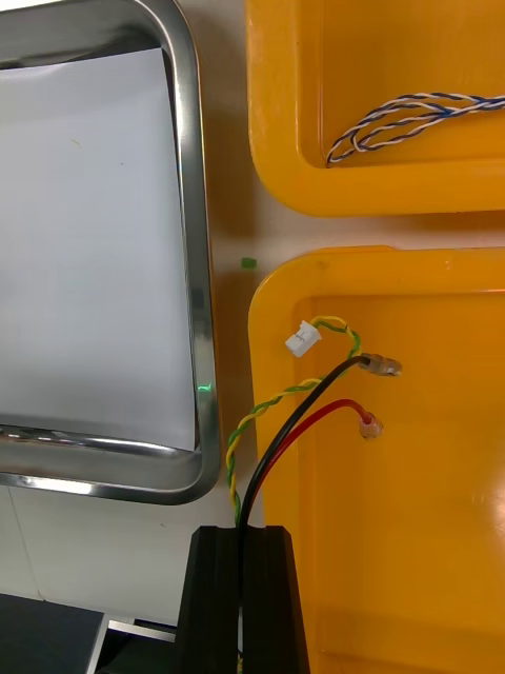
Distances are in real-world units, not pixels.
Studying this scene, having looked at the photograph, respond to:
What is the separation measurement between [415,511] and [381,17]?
0.813 ft

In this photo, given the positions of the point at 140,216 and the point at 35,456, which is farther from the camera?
the point at 35,456

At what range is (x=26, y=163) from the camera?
221 millimetres

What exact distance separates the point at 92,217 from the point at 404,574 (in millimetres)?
281

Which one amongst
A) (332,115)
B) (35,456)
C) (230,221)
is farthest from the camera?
(35,456)

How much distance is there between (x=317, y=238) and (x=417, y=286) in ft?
0.26

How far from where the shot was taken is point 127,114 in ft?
0.66

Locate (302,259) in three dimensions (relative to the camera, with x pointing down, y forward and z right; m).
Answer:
(-0.027, 0.144, 0.020)

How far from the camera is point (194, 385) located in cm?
23.6

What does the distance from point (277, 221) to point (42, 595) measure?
0.36 m

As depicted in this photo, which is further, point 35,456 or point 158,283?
point 35,456

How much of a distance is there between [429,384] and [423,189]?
0.383 feet

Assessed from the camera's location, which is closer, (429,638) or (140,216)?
(140,216)

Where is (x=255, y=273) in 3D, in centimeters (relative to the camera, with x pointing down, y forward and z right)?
(-3.3, 22.0, 0.6)

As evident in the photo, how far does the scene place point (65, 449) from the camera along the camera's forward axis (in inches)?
10.56

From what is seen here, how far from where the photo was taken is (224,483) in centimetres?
26.8

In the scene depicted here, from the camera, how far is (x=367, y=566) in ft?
0.85

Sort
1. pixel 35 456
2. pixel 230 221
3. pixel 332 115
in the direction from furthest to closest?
pixel 35 456 → pixel 230 221 → pixel 332 115

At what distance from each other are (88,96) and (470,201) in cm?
18.2

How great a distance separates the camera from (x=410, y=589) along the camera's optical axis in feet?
0.85

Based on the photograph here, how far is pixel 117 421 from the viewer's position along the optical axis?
0.26 meters

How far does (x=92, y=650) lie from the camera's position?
1.856 feet

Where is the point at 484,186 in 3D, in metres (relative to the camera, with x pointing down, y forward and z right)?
(-0.047, 0.128, 0.075)
